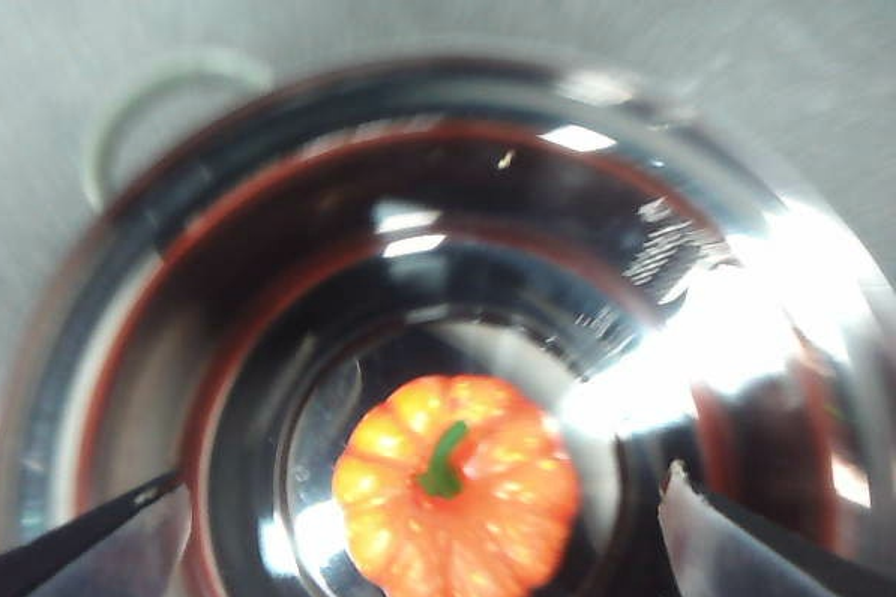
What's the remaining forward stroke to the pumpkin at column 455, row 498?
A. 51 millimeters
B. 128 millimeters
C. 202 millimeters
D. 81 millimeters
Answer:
A. 51 millimeters
